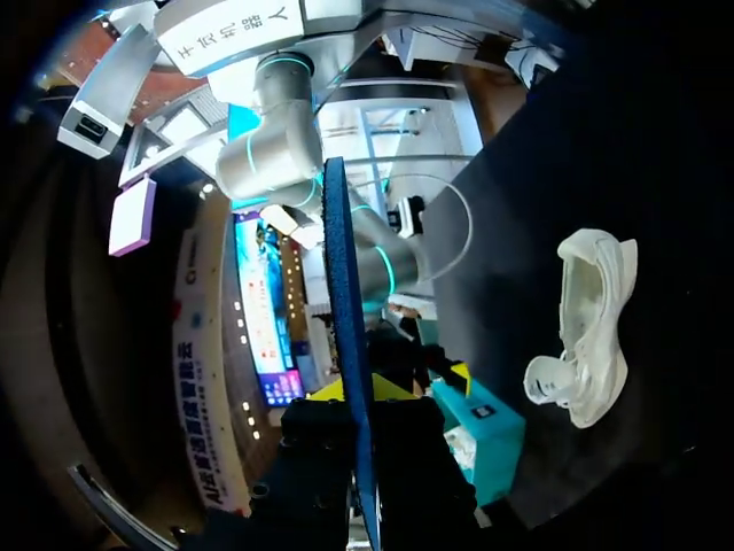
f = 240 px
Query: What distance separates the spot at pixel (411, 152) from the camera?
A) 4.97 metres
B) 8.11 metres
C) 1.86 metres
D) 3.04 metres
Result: D)
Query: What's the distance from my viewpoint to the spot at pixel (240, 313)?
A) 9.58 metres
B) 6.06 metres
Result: B)
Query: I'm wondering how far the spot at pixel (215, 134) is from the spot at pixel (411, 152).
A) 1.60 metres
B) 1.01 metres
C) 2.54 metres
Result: C)
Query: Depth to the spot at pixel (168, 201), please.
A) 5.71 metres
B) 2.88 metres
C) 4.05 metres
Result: C)
